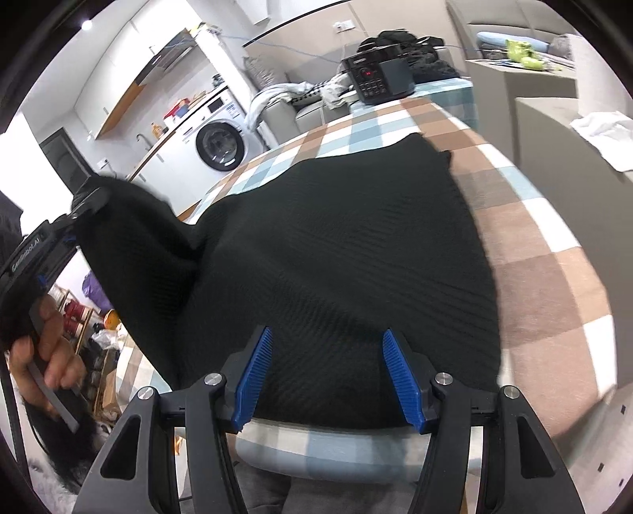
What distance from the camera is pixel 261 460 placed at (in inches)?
5.19

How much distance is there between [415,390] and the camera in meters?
0.07

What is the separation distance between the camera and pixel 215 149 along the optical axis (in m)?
1.82

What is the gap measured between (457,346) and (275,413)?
12.4 cm

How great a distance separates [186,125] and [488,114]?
2.21 meters

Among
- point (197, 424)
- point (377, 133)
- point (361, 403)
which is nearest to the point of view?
point (197, 424)

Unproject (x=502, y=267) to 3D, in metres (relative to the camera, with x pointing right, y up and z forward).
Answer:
(0.130, 0.004, 0.145)

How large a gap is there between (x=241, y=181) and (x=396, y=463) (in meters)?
0.64

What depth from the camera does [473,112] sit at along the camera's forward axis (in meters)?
0.75

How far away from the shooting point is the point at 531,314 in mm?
116

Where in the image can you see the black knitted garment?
(336, 253)

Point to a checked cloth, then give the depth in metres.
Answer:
(526, 253), 0.140 metres

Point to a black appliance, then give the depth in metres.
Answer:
(377, 80), 0.729 metres

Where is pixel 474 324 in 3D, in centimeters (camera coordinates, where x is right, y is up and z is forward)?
(9.0, -3.2, 12.7)

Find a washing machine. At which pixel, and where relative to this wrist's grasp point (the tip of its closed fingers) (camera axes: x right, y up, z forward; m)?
(217, 144), offset (-0.978, 1.188, 1.660)

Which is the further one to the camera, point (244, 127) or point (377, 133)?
point (244, 127)

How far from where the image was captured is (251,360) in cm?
8.9

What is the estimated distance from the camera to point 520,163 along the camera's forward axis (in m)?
0.51

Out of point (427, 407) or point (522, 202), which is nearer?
point (427, 407)

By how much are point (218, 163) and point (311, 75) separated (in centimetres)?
119.7

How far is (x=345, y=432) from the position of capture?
0.415ft
